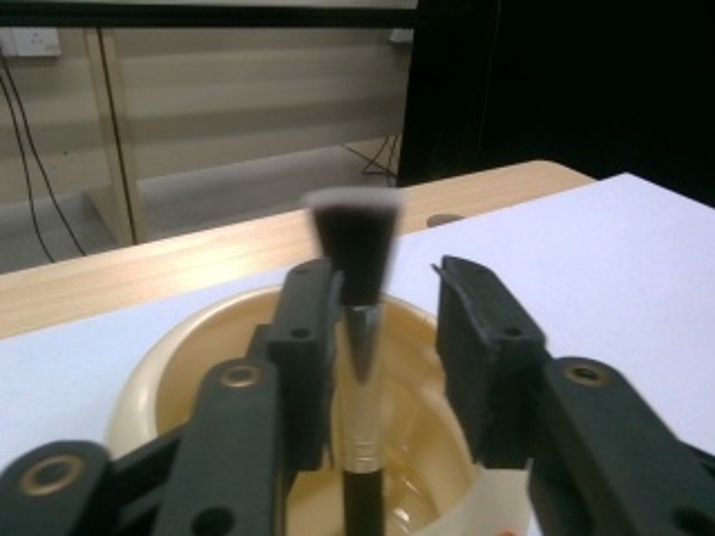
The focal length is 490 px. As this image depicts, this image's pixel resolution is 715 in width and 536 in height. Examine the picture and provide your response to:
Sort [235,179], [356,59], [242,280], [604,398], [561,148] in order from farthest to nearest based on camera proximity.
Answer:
1. [235,179]
2. [356,59]
3. [561,148]
4. [242,280]
5. [604,398]

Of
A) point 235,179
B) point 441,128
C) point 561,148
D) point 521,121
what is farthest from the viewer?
point 235,179

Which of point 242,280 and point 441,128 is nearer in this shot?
point 242,280

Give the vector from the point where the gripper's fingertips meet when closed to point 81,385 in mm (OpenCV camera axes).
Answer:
(-137, 48, 111)

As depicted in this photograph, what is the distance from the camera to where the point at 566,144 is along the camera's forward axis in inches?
44.86

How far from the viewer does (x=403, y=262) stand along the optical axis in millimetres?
347

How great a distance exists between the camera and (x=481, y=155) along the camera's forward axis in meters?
1.431

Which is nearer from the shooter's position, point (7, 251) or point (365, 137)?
point (7, 251)

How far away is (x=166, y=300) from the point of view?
283 millimetres

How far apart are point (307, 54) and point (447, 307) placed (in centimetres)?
151.0

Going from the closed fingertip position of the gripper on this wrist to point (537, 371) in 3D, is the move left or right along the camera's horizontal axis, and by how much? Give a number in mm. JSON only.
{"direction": "right", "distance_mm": 22}

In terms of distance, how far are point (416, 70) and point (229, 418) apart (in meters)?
1.300

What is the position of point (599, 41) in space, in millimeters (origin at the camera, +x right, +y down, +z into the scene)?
(498, -468, 1010)

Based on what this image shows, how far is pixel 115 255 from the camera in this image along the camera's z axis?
0.351 metres

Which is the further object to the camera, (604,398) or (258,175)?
(258,175)

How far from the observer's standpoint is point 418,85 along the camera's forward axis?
4.152 feet

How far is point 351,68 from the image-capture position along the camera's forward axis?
1.566 metres

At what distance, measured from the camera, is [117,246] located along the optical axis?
1.387m

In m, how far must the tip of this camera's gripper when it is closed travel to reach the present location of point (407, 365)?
0.039

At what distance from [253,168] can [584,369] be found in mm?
1830

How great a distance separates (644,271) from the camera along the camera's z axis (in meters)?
0.372

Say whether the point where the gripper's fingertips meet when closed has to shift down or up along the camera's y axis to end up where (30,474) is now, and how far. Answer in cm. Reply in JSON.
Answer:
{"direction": "down", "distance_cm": 1.6}

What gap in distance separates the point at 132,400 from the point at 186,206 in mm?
1585

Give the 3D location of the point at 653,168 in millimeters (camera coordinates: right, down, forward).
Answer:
(575, -194, 959)

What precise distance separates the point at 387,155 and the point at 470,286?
6.452 ft

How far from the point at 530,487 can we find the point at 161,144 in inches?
56.02

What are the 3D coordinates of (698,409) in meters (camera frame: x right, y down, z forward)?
(0.178, 0.075, 0.259)
